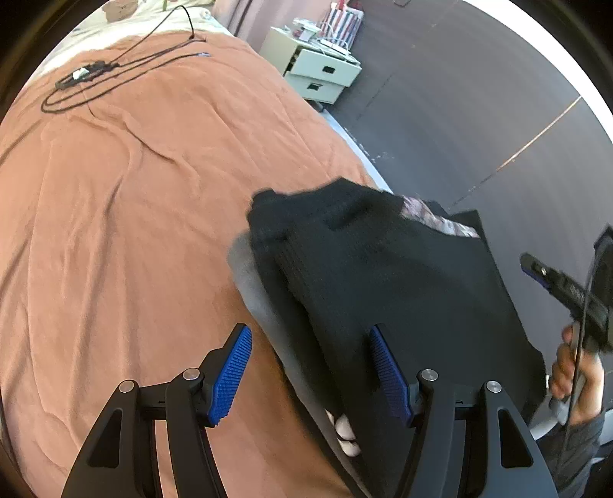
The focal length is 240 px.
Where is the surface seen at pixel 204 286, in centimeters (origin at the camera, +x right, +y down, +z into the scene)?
(-8.2, 1.8, 17.3)

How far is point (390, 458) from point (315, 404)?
5.6cm

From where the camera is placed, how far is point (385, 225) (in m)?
0.149

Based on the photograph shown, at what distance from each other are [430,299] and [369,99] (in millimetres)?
1233

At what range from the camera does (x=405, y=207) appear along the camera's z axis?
15.9 centimetres

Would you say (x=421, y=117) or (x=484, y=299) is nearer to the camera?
(x=484, y=299)

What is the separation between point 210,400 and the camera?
0.064m

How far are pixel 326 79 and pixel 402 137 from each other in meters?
0.483

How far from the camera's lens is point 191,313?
0.526 ft

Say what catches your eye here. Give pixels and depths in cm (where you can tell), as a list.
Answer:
- bed [134,230]: 16.3 cm
- cable [96,73]
- grey garment [261,291]: 13.4 cm

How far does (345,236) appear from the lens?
13.8cm

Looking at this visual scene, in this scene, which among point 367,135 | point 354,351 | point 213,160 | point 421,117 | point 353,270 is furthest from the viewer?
point 367,135

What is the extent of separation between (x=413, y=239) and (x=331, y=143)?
0.242 meters

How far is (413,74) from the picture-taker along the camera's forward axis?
73.9cm

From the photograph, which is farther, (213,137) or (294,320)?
(213,137)

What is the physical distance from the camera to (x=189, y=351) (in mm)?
148

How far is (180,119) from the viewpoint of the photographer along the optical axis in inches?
8.48

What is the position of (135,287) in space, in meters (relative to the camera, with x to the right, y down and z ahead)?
(-0.135, 0.018, 0.147)
